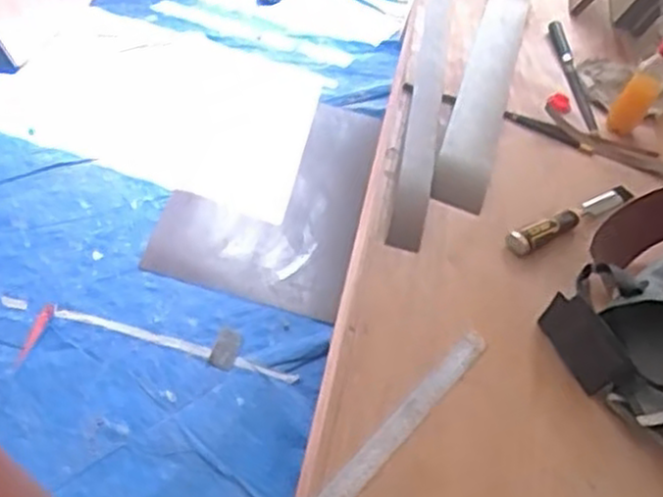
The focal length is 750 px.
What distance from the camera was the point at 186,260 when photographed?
1.757 metres

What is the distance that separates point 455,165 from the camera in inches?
48.68

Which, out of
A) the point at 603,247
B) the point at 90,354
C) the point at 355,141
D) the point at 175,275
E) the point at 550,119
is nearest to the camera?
the point at 603,247

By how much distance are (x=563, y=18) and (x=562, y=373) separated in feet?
2.875

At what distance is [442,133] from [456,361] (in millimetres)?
439

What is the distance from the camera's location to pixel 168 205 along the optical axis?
1.808 meters

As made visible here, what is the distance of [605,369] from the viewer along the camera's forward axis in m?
0.998

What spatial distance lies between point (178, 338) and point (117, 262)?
251mm

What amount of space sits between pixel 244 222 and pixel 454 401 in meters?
0.989

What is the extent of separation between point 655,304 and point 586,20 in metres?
0.819

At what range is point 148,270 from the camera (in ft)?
5.595

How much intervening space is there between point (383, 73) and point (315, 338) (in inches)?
39.61

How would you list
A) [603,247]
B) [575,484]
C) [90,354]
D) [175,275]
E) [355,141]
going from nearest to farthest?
[575,484] < [603,247] < [90,354] < [175,275] < [355,141]

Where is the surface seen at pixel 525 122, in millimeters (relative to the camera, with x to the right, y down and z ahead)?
(334, -224, 1364)

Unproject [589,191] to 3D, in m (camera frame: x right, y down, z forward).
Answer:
(0.403, -0.094, 1.263)

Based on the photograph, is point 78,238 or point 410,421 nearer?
point 410,421

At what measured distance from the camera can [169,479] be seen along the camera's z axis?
4.703ft

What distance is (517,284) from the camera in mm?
1111

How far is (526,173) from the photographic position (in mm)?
1270

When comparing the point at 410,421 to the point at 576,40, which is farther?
the point at 576,40

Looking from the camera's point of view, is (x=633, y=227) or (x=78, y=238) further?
(x=78, y=238)

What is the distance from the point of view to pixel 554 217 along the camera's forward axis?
1183 mm

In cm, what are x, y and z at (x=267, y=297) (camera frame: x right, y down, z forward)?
(-15.5, 11.4, 179.4)
